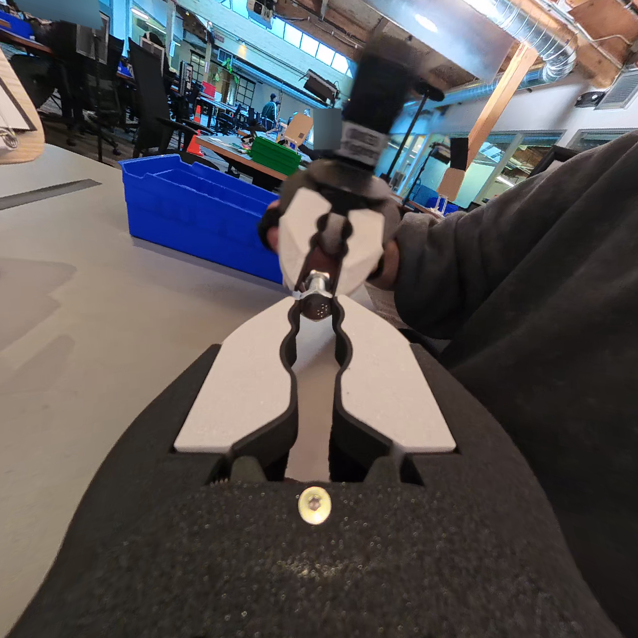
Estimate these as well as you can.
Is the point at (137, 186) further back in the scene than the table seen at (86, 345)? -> yes
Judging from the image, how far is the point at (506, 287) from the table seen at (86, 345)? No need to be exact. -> approximately 46 cm
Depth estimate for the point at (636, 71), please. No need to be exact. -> approximately 308 cm
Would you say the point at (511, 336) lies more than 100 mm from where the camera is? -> yes
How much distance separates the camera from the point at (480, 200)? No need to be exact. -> approximately 465 cm
